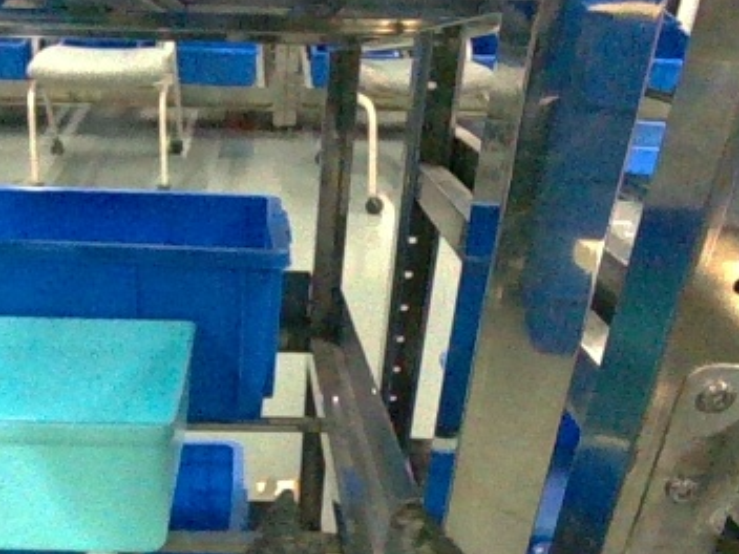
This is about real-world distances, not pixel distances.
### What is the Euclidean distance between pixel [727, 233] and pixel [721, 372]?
about 60 mm

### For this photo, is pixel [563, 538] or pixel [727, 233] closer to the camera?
pixel [727, 233]

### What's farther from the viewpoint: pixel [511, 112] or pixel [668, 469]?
pixel [668, 469]

